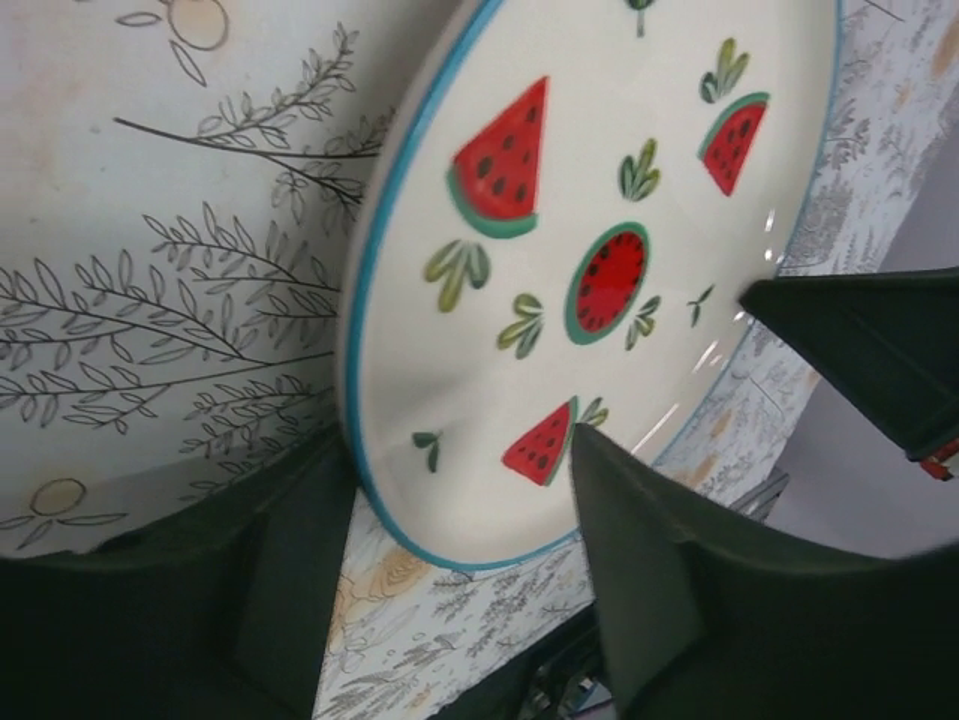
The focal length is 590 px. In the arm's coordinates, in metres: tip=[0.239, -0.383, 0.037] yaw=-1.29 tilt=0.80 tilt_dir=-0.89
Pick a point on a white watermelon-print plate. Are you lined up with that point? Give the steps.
White watermelon-print plate: at (594, 171)
Going straight down, the gripper lands at: (428, 413)
Gap right in the picture: about 0.057 m
Gap up in the picture: about 0.053 m
Picture right, in the arm's axes = (cos(yaw), sin(yaw)) = (cos(-1.29), sin(-1.29)) = (0.277, -0.961)
Picture up, in the arm's axes = (-sin(yaw), cos(yaw)) = (0.961, 0.277)
Move = gap right * picture right + gap up * picture up = 0.057 * (0.277, -0.961) + 0.053 * (0.961, 0.277) = (0.067, -0.040) m
New position = tip + move = (0.239, -0.383) + (0.067, -0.040) = (0.306, -0.423) m
Distance to move = sqrt(0.067^2 + (-0.040)^2) = 0.078 m
Lined up (within 0.02 m)? 0.078 >= 0.02, so no
